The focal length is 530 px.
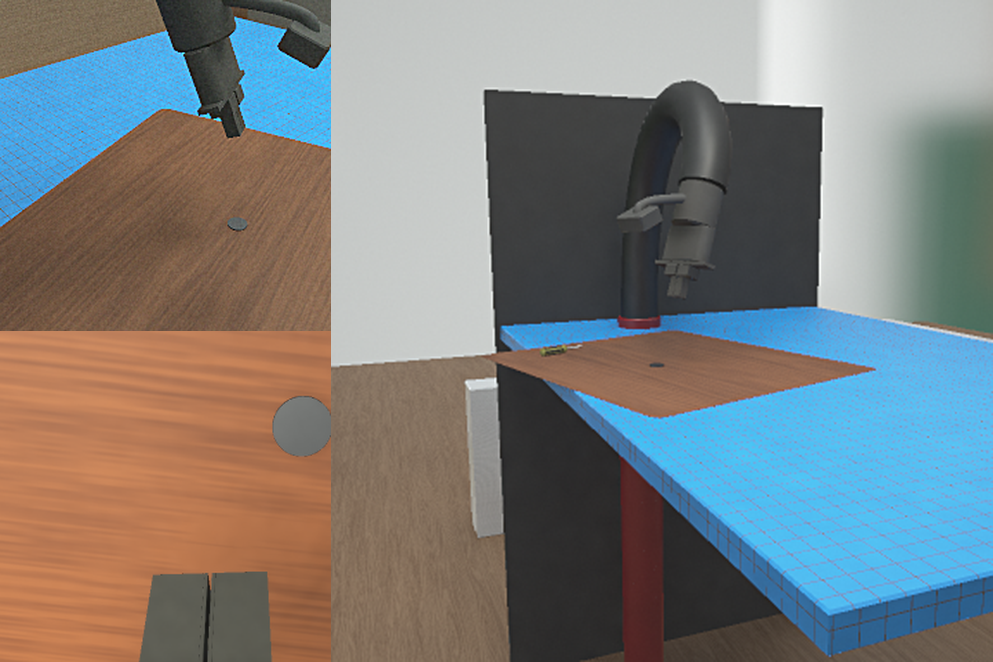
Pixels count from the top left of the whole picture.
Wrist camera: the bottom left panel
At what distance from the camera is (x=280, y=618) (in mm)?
233

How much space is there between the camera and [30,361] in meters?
0.22

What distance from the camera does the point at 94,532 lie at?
235 millimetres

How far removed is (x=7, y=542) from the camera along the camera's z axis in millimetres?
243

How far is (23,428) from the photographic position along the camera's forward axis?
225 mm

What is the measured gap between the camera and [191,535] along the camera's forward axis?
0.23 m

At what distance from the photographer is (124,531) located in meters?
0.23

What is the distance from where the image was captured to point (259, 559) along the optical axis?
22.6 centimetres

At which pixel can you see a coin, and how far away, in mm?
[302, 425], 203 mm

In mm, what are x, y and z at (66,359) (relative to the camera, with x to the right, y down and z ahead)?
(-36, -51, 213)
